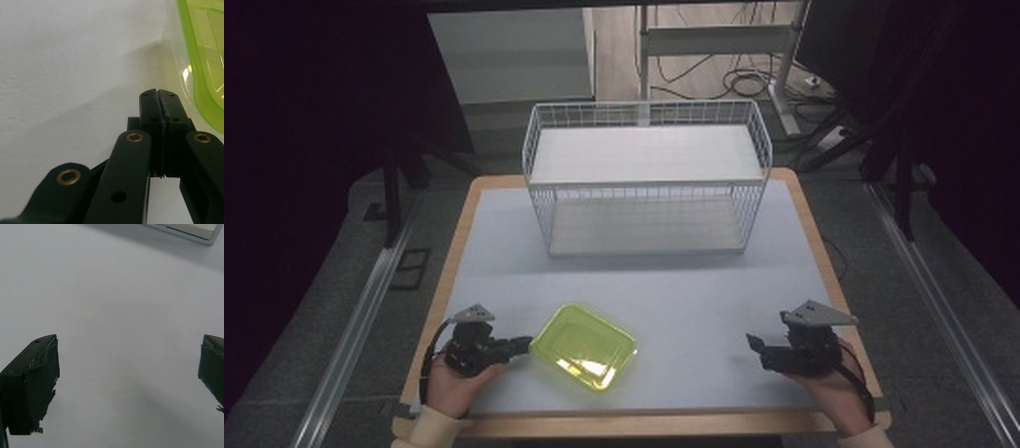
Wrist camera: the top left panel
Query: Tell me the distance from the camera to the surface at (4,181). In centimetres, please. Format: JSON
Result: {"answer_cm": 10.1}
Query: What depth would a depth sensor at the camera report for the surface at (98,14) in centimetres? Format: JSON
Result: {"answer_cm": 15.9}
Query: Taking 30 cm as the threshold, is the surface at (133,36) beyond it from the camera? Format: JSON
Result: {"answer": false}
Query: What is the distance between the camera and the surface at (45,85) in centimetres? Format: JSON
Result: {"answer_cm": 12.5}
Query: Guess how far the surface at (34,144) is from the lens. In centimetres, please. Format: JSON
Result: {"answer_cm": 11.0}
